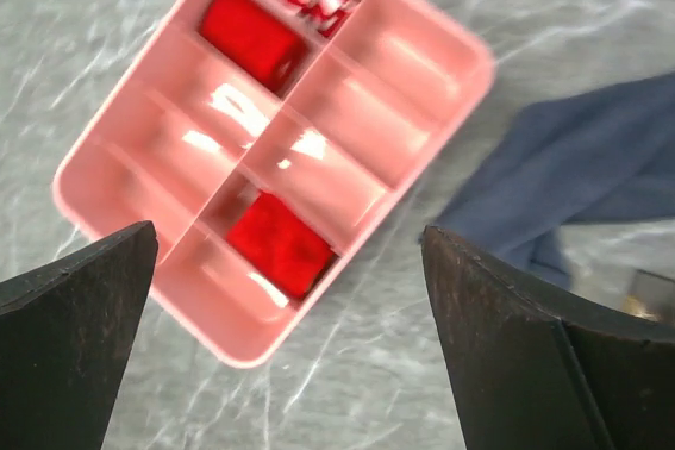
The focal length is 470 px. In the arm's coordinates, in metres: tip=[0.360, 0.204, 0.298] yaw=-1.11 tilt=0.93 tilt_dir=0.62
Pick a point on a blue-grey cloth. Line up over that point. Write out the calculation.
Blue-grey cloth: pixel (588, 157)
Where the gripper would land: (365, 209)
Offset right in the image ≈ 0.180 m
Offset up in the image ≈ 0.043 m
Image right, in the arm's axes = (cos(yaw), sin(yaw)) = (cos(-1.11), sin(-1.11)) = (0.445, -0.896)
Image up, in the arm's axes = (-sin(yaw), cos(yaw)) = (0.896, 0.445)
Move = offset right × image right + offset up × image up = 0.180 × (0.445, -0.896) + 0.043 × (0.896, 0.445) = (0.119, -0.142) m
Goal = tip + move = (0.360, 0.204) + (0.119, -0.142) = (0.479, 0.062) m
Distance to move = √(0.119² + (-0.142)²) = 0.185 m
Lined up to begin with (within 0.02 m)? 0.185 ≥ 0.02, so no
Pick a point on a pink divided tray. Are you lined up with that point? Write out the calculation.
Pink divided tray: pixel (189, 136)
Where the gripper would land: (365, 209)
Offset right in the image ≈ -0.169 m
Offset up in the image ≈ 0.071 m
Image right, in the arm's axes = (cos(yaw), sin(yaw)) = (cos(-1.11), sin(-1.11)) = (0.445, -0.896)
Image up, in the arm's axes = (-sin(yaw), cos(yaw)) = (0.896, 0.445)
Move = offset right × image right + offset up × image up = -0.169 × (0.445, -0.896) + 0.071 × (0.896, 0.445) = (-0.012, 0.183) m
Goal = tip + move = (0.360, 0.204) + (-0.012, 0.183) = (0.348, 0.387) m
Distance to move = √((-0.012)² + 0.183²) = 0.183 m
Lined up (within 0.02 m)? 0.183 ≥ 0.02, so no
